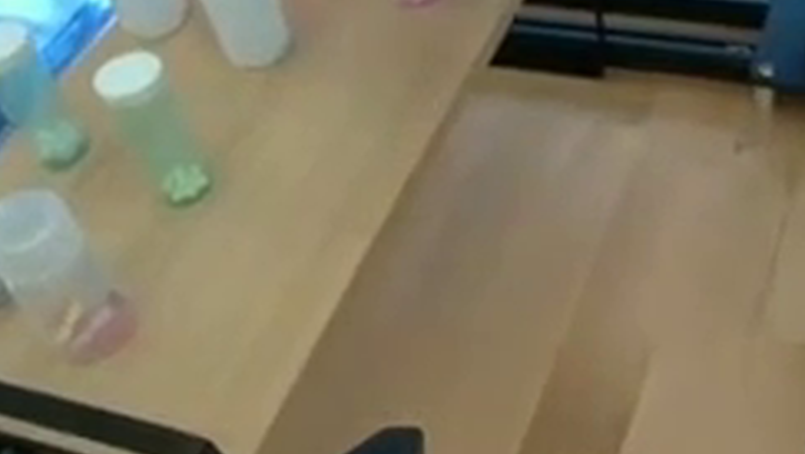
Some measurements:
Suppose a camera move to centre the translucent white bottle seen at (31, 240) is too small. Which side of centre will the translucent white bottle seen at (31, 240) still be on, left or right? Left
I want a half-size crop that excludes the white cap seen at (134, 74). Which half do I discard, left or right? Left
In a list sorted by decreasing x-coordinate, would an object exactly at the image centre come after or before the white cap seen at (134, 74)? Before
